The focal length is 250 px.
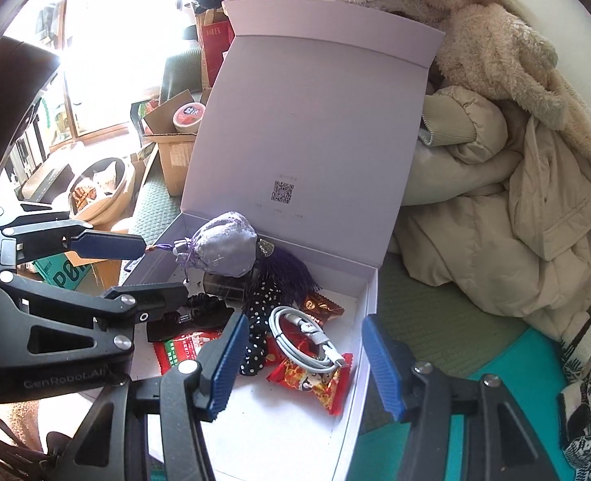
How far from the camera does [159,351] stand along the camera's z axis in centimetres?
19.5

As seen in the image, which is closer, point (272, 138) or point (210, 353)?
point (210, 353)

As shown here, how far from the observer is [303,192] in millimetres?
245

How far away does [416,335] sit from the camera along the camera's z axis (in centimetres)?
24.6

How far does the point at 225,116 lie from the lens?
244mm

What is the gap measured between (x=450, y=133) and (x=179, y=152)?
0.352m

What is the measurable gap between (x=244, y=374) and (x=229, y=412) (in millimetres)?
39

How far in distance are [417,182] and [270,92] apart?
18.8 cm

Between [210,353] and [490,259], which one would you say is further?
[490,259]

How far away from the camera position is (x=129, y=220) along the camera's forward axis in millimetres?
486

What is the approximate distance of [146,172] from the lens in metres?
0.413

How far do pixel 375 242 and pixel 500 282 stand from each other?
0.206 metres

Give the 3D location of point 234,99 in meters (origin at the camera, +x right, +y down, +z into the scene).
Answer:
(-0.069, -0.157, 0.239)

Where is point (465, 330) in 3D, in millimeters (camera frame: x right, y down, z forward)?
(223, 115, 255)

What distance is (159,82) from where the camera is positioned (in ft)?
3.028

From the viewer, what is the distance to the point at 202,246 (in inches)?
8.45

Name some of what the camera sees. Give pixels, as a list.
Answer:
- coiled white cable (301, 340)

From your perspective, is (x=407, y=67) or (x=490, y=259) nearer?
(x=407, y=67)
